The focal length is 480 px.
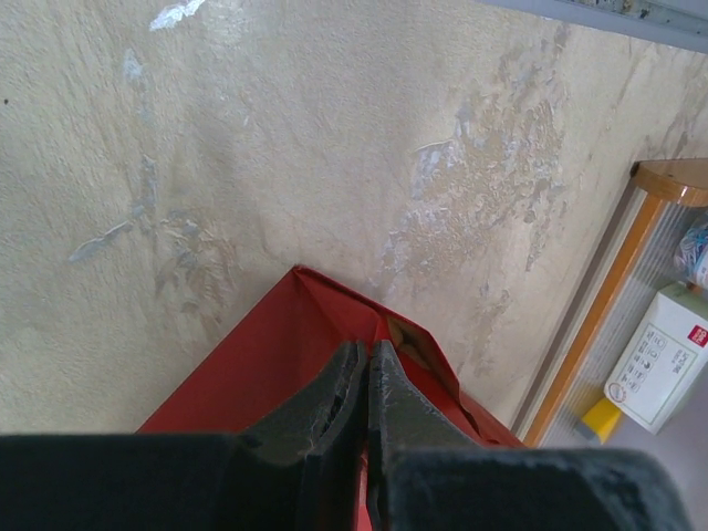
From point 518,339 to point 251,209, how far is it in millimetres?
216

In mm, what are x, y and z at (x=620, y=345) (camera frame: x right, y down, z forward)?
(220, 66, 374)

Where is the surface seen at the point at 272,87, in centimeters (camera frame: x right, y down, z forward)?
(-2.3, -5.1, 13.8)

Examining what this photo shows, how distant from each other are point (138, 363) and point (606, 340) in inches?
12.84

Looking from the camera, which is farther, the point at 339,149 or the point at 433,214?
the point at 433,214

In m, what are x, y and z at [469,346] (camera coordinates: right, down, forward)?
(0.068, 0.048, 0.275)

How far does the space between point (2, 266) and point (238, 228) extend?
6.1cm

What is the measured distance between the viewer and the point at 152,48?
118mm

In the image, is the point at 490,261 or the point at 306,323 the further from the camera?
the point at 490,261

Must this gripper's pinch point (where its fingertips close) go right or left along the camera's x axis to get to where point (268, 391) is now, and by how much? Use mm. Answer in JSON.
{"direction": "left", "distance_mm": 34}

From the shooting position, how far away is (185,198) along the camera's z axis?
5.59 inches

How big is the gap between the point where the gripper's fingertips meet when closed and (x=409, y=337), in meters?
0.028

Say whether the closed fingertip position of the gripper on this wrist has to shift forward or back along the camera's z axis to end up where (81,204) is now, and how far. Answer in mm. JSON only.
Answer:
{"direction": "back", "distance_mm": 20}

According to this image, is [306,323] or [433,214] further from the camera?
[433,214]

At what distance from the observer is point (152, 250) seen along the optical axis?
0.476ft

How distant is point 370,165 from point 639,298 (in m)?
0.280

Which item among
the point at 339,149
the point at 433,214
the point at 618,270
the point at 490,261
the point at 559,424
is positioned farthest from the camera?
the point at 559,424

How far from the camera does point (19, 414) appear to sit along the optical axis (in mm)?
151

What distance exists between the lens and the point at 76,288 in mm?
139

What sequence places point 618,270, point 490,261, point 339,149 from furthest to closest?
1. point 618,270
2. point 490,261
3. point 339,149

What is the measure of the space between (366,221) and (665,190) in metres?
0.184

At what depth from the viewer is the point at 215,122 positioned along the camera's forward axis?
135 millimetres

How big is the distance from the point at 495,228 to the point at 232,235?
0.130 metres

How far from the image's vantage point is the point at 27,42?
0.107 m

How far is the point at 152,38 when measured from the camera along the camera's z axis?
0.117m

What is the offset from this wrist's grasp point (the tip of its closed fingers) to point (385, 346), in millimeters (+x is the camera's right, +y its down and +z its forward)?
(4, -3, -17)

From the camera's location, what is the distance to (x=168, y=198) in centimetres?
13.9
